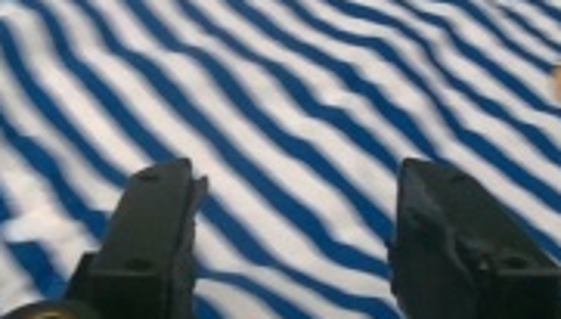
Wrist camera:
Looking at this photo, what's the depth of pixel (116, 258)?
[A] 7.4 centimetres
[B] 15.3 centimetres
[A]
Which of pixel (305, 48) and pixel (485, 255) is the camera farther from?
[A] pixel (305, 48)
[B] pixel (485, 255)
[A]
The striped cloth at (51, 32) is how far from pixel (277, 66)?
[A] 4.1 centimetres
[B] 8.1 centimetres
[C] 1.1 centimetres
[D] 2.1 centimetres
[B]
